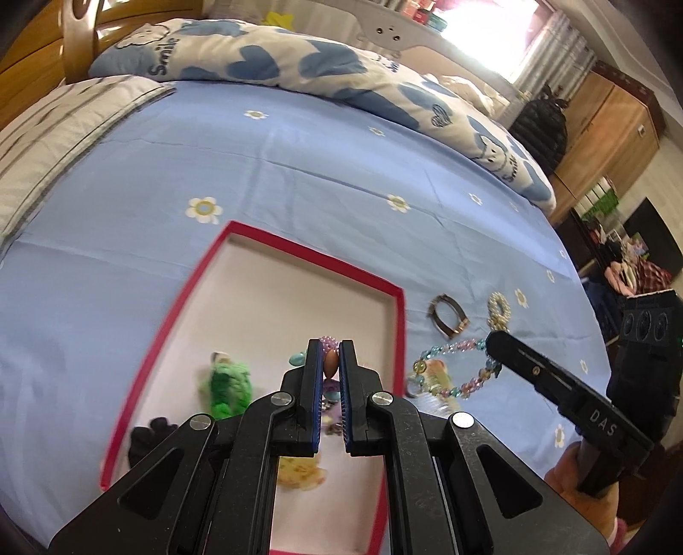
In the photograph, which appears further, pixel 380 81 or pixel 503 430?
pixel 380 81

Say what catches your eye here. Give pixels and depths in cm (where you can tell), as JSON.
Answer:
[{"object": "blue bedsheet", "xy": [299, 171], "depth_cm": 39.5}, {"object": "red-rimmed tray", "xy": [397, 325], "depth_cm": 27.9}, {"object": "multicoloured bead string", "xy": [328, 362]}, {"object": "pastel bead necklace", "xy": [453, 346]}]

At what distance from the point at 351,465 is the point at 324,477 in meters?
0.027

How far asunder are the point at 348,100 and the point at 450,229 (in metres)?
0.502

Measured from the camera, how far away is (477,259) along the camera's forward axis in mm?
447

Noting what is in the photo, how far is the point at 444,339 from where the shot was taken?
1.026 feet

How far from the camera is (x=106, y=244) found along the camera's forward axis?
21.2 cm

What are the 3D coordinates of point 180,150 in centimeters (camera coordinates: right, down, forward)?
(-23.6, -20.7, 33.2)

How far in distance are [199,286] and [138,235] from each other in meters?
0.104

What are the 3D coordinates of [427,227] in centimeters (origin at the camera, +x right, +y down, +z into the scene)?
(17.3, -9.5, 43.7)

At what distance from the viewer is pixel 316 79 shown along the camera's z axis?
22.97 inches

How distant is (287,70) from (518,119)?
79.57 inches

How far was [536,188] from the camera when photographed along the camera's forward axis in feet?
2.842

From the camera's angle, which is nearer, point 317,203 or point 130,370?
point 130,370

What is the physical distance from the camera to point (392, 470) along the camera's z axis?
5.2 centimetres

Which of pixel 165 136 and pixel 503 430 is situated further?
pixel 165 136

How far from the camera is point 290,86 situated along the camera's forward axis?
588mm

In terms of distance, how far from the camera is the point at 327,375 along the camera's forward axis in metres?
0.118
